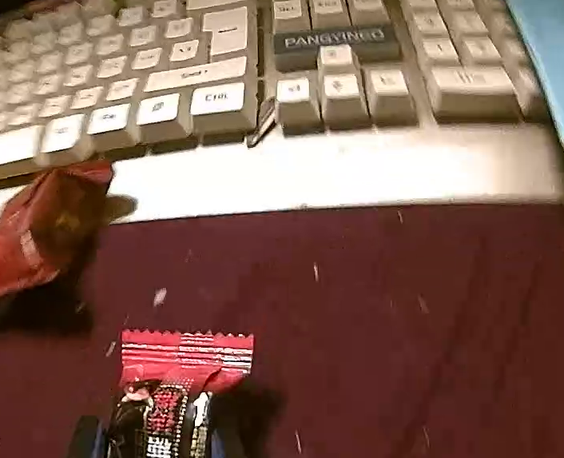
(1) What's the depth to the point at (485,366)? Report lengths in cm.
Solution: Depth: 12.9 cm.
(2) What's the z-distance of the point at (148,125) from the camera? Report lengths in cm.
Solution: 19.4 cm or so.
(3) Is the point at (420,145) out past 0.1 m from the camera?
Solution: yes
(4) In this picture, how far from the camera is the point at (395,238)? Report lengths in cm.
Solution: Close to 16.3 cm.
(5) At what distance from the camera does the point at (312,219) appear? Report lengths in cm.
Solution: Close to 17.4 cm.
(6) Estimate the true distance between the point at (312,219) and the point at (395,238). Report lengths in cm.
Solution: That's roughly 3.0 cm.
